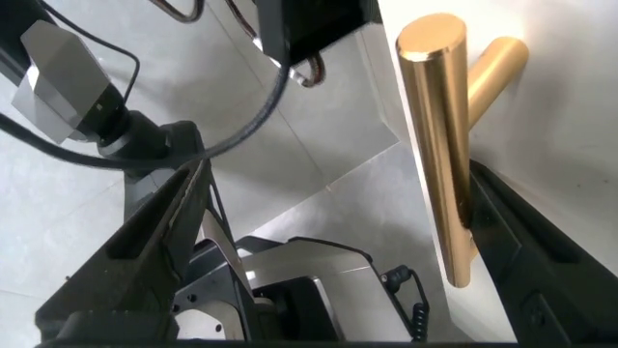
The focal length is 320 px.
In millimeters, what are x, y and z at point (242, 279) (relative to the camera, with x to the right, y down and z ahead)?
(-81, 133, 393)

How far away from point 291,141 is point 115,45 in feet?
1.364

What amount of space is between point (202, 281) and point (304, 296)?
0.754ft

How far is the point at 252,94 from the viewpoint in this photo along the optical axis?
66.6 cm

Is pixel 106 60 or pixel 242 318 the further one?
pixel 106 60

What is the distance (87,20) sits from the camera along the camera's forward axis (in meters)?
0.481

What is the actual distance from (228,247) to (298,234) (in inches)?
22.54

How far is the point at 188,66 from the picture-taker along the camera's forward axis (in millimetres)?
582

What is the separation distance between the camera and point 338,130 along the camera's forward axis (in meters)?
0.821

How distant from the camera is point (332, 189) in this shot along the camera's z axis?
985mm

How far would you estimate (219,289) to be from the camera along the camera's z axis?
373 mm

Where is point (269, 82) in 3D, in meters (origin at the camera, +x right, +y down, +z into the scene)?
(-0.079, -0.191, 0.661)

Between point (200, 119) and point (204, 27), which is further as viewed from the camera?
point (200, 119)

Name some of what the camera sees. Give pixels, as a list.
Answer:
- handle (439, 145)

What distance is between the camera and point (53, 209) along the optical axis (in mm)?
663

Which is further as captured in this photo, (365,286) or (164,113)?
(164,113)

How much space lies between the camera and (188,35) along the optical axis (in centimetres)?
54.4

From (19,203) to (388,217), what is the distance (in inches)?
32.90
